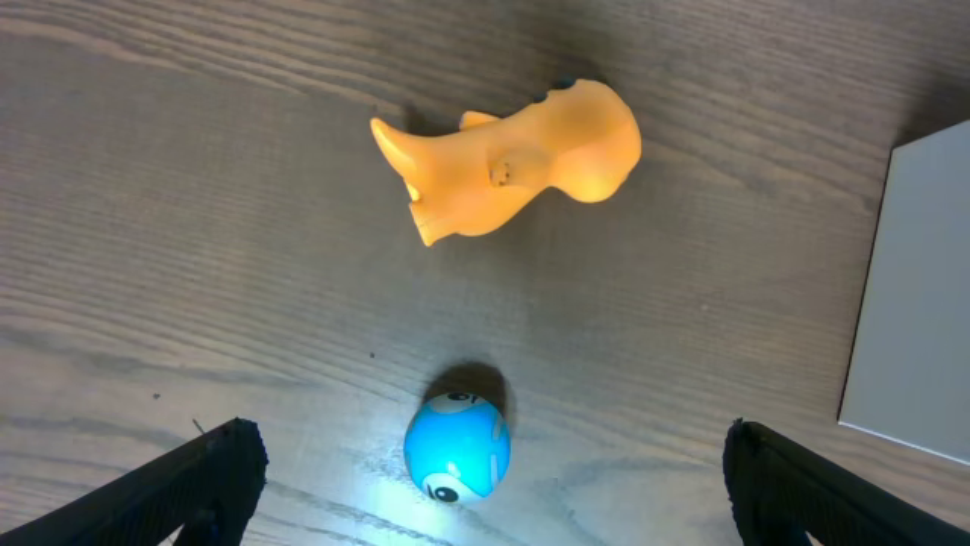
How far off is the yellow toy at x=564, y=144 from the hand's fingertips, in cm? 20.0 cm
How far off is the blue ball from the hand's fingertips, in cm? 16.6 cm
